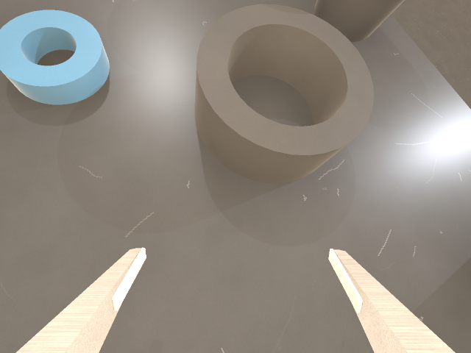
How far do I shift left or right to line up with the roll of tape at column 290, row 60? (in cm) right: 3.9
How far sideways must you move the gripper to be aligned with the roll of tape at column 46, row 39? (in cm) left: 13.2
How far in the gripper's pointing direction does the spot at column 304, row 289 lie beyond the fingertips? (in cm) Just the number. 3.8
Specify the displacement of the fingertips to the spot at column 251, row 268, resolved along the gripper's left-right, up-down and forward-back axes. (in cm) right: 0.9 / down: 3.9 / forward: 4.0
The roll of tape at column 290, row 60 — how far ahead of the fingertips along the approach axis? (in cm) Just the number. 12.0
